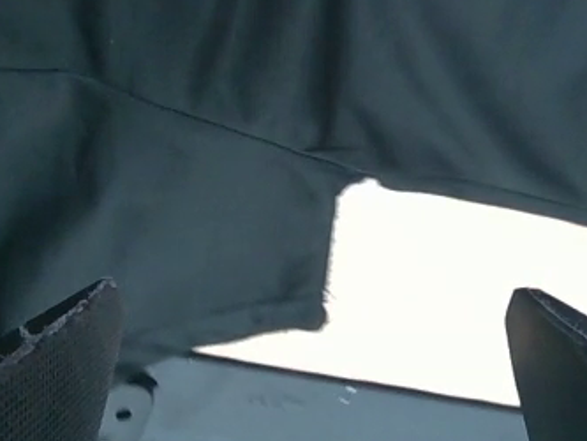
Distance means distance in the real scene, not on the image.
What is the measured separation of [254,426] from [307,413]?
2.4 centimetres

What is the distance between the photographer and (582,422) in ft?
0.345

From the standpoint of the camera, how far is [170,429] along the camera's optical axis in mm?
295

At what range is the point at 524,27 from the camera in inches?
9.41

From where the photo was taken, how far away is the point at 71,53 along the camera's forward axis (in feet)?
0.697

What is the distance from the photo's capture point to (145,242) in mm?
249

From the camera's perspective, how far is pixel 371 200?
262 millimetres

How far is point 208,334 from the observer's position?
0.906 ft

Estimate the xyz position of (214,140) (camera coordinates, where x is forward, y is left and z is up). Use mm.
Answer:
(236, 27, 27)

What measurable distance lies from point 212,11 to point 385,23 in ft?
0.187

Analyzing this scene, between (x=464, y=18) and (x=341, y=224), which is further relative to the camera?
(x=341, y=224)

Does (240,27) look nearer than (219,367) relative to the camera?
Yes

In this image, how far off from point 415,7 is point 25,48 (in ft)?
0.403

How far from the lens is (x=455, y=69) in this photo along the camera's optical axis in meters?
0.242

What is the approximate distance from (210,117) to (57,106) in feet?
0.157

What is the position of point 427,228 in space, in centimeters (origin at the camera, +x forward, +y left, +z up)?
(27.4, -5.4, -0.3)

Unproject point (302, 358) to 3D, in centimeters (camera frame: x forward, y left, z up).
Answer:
(29.3, -0.4, -5.8)

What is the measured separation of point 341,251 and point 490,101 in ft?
0.263

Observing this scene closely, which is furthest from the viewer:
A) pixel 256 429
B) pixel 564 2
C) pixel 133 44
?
pixel 256 429

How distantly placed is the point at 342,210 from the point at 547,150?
0.279ft

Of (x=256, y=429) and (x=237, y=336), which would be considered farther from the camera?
(x=256, y=429)

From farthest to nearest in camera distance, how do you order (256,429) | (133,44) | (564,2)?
1. (256,429)
2. (564,2)
3. (133,44)

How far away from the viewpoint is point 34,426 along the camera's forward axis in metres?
0.106
